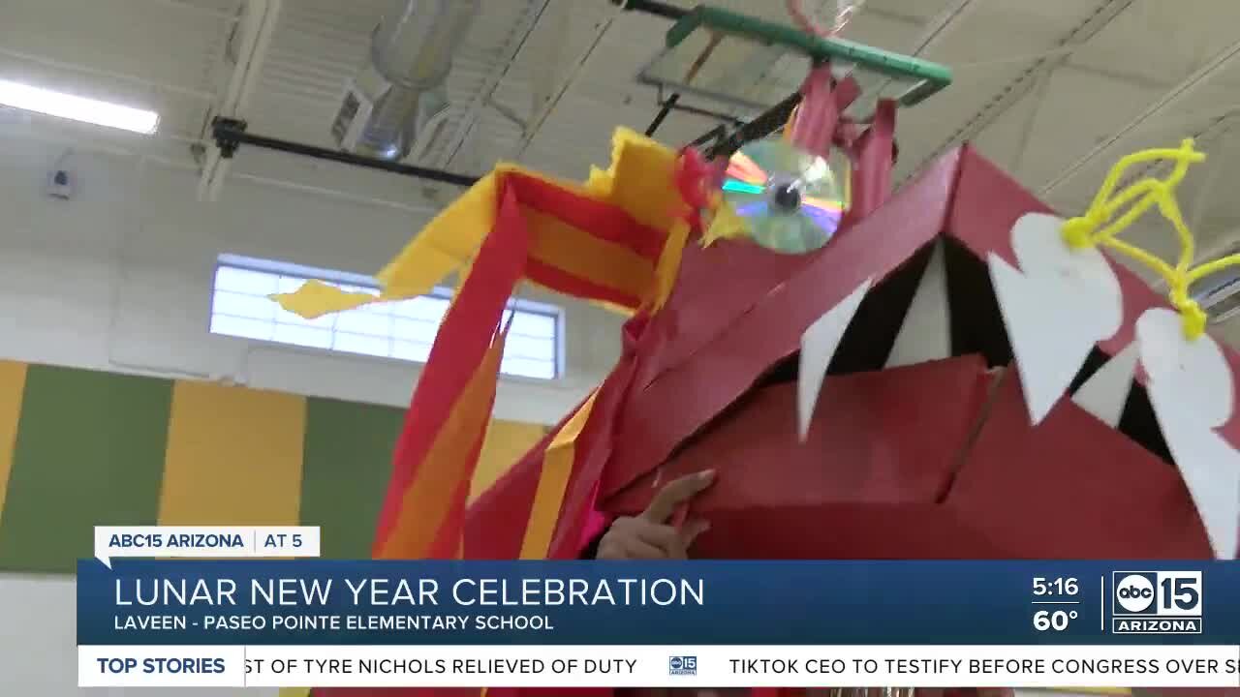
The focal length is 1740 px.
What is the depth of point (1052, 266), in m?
1.453
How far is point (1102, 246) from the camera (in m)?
1.488
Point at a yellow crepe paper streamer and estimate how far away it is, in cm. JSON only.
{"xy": [477, 221], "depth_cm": 177.8}
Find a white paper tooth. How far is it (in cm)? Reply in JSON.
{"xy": [1053, 308], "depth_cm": 141.9}
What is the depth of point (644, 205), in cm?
179.7
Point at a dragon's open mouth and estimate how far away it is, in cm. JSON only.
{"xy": [875, 423], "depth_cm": 149.7}
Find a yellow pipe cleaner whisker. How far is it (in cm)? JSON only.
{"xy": [1132, 210], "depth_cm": 149.8}
